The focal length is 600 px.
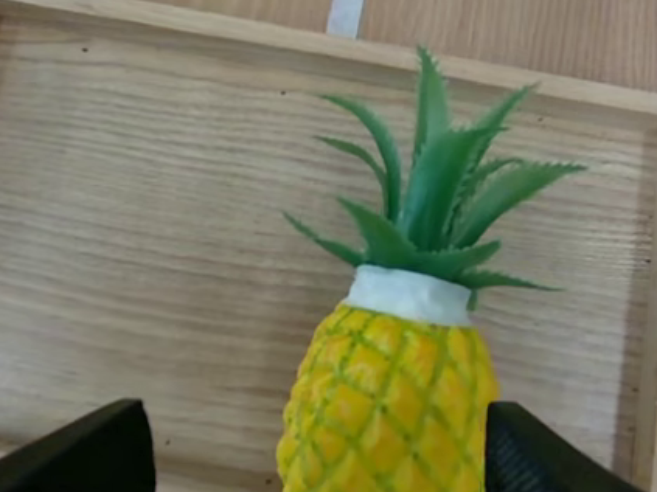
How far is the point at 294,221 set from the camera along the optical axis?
207 mm

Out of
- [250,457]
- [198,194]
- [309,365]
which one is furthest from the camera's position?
[198,194]

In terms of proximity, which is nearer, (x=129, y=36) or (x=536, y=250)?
(x=536, y=250)

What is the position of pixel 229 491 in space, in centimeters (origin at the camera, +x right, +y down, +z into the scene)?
(-3.0, 7.5, 18.3)

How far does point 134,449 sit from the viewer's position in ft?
0.356

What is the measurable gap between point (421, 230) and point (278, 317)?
6.9cm

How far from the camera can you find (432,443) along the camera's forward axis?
0.450 ft

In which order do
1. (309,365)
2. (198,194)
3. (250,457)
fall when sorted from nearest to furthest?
(309,365) → (250,457) → (198,194)

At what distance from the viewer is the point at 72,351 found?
204 mm

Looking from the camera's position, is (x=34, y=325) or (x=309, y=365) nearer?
(x=309, y=365)

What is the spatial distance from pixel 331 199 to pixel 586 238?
0.292 feet

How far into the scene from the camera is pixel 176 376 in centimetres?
20.0

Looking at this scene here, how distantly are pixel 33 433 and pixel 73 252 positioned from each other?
0.197ft

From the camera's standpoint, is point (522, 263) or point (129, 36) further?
point (129, 36)

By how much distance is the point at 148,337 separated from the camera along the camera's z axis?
20.3cm

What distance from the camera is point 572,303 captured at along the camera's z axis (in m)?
0.196

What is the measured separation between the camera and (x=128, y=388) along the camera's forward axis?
0.200 metres

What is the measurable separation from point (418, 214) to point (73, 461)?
94 mm

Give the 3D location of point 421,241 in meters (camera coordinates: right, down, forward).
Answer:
(0.024, -0.001, 0.153)

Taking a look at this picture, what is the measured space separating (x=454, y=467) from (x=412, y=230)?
0.059m

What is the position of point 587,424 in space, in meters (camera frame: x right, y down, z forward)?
(0.085, 0.058, 0.187)

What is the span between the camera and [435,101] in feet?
0.524
